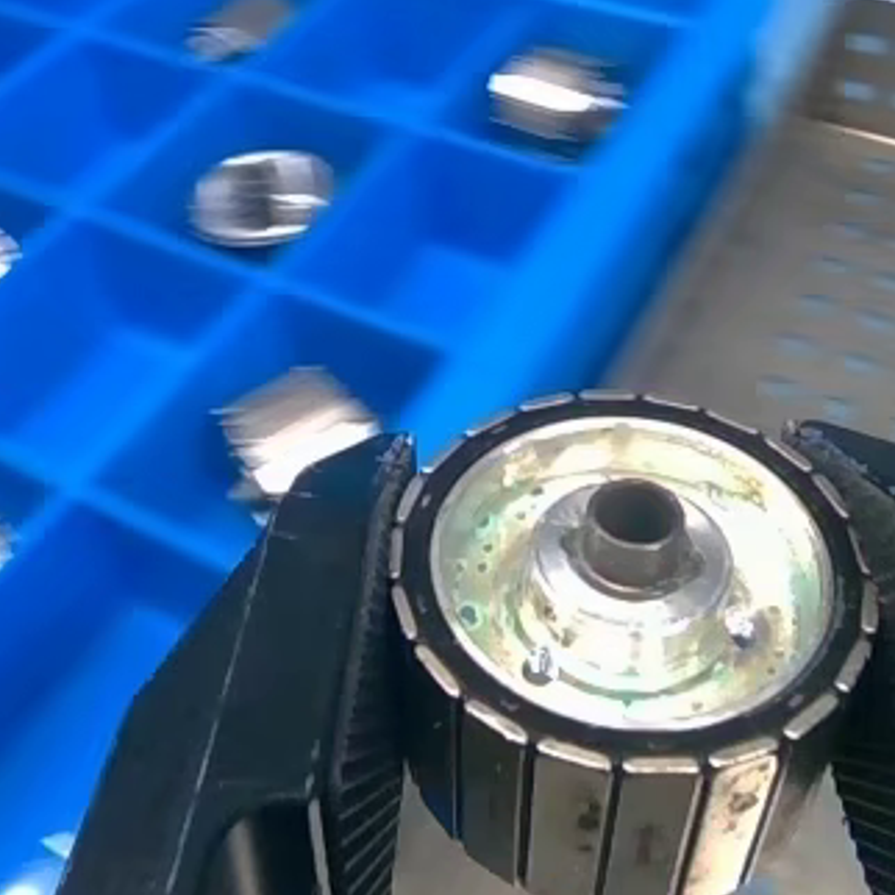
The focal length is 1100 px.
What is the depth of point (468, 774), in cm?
7.3
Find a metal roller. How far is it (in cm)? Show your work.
Location: (635, 601)
Opposite edges: (409, 654), (865, 654)
Apparent size = 865 − 409 = 456 px
Real size ≈ 3.0 cm
Distance = focal length × real size ÷ apparent size = 1100 × 3.0 ÷ 456 = 7.2 cm
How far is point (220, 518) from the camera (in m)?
0.234
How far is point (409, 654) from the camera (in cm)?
7.3
